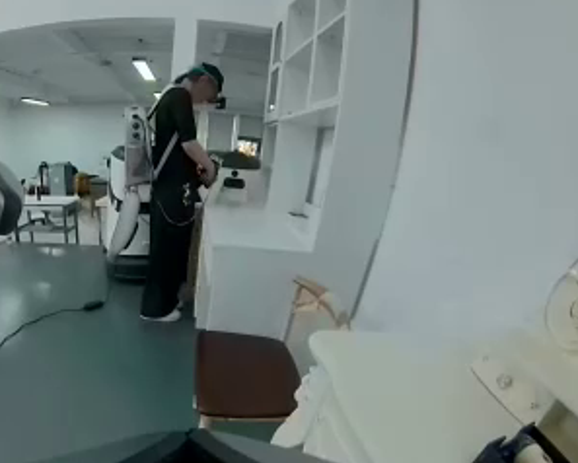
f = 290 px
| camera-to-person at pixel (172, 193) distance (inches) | 59 |
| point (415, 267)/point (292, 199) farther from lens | point (292, 199) |
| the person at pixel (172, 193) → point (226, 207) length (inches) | 13 |
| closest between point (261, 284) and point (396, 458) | point (396, 458) |
